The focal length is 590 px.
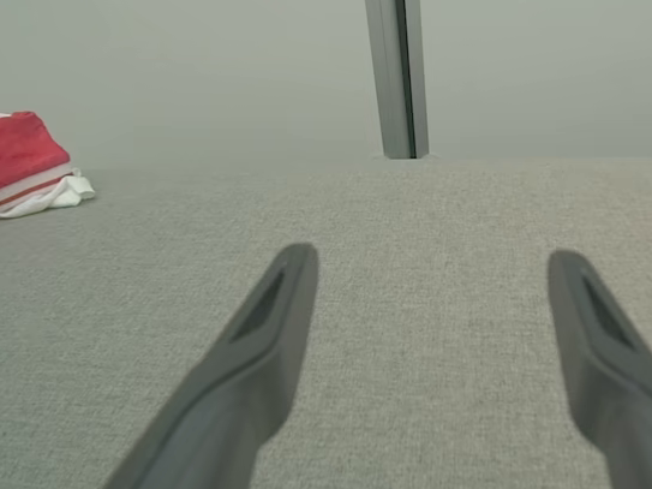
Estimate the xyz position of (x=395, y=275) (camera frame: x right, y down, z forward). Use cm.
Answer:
(3.8, 1.7, 32.2)

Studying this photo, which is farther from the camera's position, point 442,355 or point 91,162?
point 91,162

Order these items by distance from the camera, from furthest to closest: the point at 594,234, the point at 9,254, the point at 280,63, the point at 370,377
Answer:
the point at 280,63, the point at 9,254, the point at 594,234, the point at 370,377

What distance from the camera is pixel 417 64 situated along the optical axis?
28.68 inches

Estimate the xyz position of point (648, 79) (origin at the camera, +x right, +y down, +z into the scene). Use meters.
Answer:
(0.379, -0.196, 0.635)

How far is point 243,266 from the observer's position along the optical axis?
0.36m

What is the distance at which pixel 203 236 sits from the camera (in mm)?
402

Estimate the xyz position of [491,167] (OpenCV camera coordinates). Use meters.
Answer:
(0.129, -0.061, 0.448)

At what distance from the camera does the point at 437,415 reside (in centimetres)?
23.8

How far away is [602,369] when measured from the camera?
7.5 centimetres

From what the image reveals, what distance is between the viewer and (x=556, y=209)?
361mm

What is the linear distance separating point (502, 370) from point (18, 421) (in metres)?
0.21

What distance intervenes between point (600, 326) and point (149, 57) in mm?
835

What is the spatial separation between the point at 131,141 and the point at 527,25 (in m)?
0.58

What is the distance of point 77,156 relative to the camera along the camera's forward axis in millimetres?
953

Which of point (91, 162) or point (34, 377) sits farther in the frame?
point (91, 162)

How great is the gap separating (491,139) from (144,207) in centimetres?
45.7

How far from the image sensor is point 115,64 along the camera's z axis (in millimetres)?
851

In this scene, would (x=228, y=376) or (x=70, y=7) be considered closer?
(x=228, y=376)

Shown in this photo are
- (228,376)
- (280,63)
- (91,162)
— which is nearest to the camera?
(228,376)

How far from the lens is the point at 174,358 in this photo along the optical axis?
29.8cm

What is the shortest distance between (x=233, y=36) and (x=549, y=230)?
566mm

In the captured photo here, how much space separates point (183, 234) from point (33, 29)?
610mm
